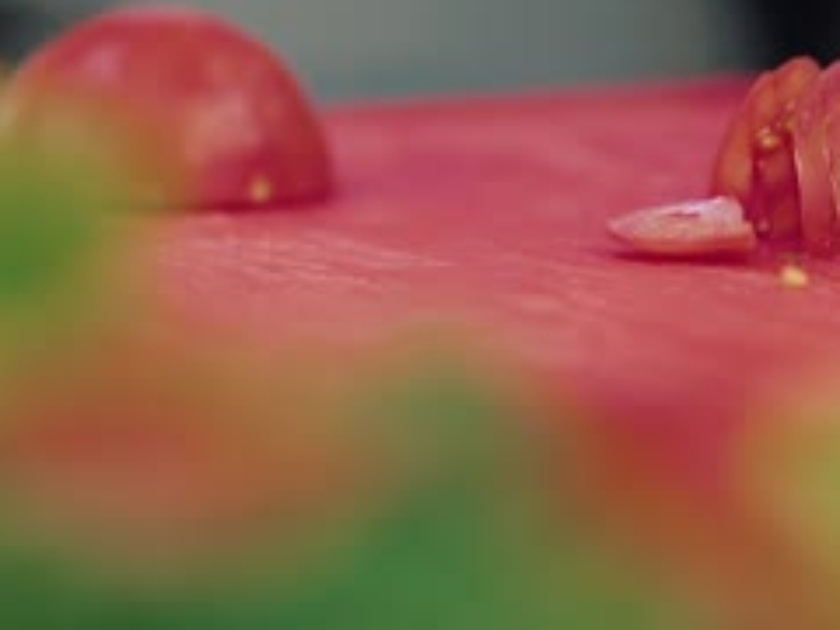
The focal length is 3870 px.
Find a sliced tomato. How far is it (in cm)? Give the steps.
Pixel: (176, 106)
Opposite edges: (22, 64), (327, 152)
Size in the image = sqrt((327 - 22)**2 + (152 - 64)**2) = 317 px
Actual size ~ 6.4 cm
Depth = focal length * actual size / size in the image = 3870 * 6.4 / 317 = 78.1 cm
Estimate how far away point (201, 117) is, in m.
0.78
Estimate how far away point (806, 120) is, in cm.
70.3
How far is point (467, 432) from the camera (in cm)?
45.7
